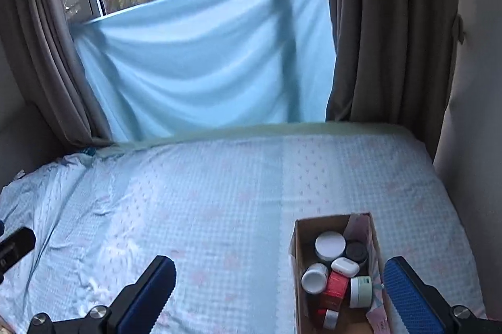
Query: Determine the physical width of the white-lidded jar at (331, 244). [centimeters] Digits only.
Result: 7.0
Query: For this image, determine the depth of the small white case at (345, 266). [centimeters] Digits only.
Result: 50.1
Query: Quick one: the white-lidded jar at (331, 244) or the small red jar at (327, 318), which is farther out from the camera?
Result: white-lidded jar
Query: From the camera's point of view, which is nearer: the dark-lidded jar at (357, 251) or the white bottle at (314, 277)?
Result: white bottle
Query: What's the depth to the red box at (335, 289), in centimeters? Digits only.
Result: 45.8
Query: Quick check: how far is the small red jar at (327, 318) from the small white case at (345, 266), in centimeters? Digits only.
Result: 11.7
